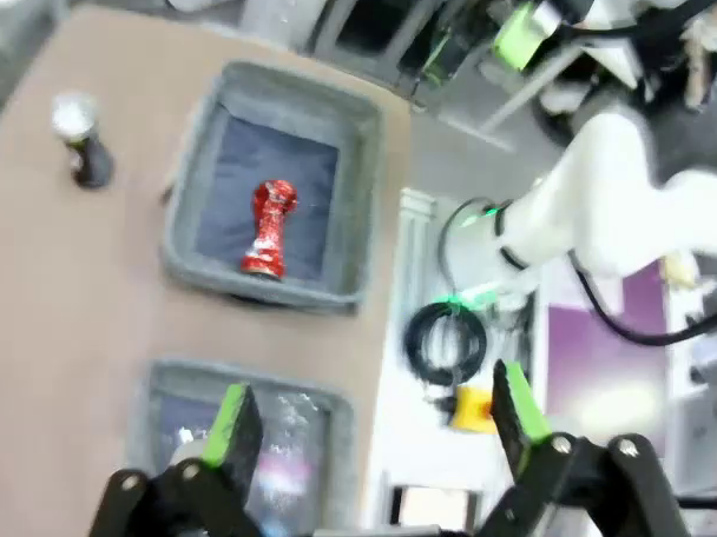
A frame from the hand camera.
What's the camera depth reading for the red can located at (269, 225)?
47.1 cm.
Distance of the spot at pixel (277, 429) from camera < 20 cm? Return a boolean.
False
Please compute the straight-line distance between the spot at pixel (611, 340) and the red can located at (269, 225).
72.2 cm.
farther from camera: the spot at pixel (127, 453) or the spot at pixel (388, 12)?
The spot at pixel (388, 12).
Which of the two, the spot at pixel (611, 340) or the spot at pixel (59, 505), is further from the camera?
The spot at pixel (611, 340).
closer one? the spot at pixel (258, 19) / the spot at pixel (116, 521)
The spot at pixel (116, 521).
